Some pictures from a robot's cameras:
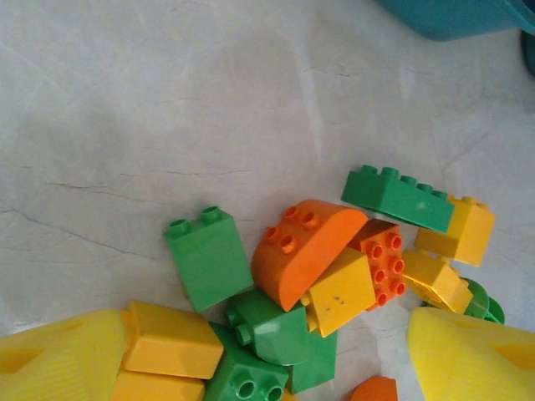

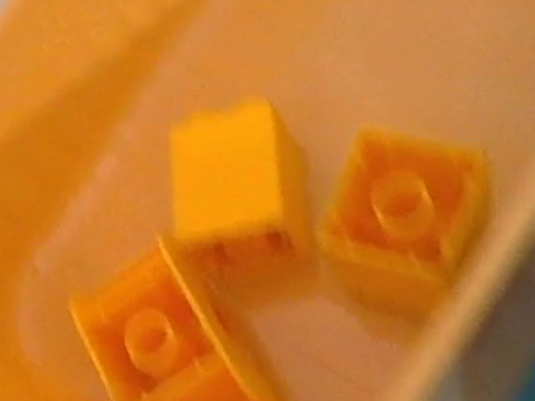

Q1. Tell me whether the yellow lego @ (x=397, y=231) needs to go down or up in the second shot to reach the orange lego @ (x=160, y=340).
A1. down

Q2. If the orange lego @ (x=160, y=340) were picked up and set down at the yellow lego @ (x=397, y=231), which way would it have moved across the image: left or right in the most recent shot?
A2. right

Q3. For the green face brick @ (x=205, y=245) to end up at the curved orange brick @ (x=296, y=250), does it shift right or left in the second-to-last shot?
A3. right

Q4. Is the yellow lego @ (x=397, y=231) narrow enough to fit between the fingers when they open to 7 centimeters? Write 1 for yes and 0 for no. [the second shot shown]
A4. 1

